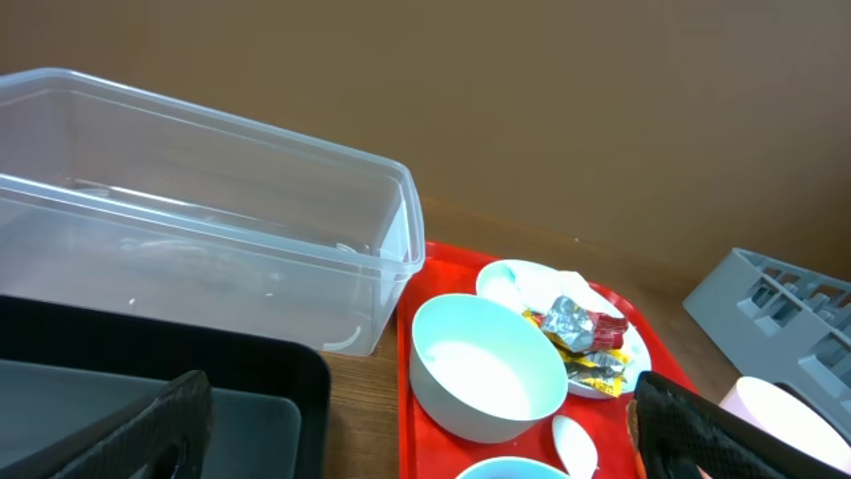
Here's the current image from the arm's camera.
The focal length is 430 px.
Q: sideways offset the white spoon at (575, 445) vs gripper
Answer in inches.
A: Right 4.3 in.
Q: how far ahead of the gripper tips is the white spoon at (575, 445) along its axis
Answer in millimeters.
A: Approximately 144 mm.
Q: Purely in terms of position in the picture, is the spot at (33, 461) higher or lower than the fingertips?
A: Lower.
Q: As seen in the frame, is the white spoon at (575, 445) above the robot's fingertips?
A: No.
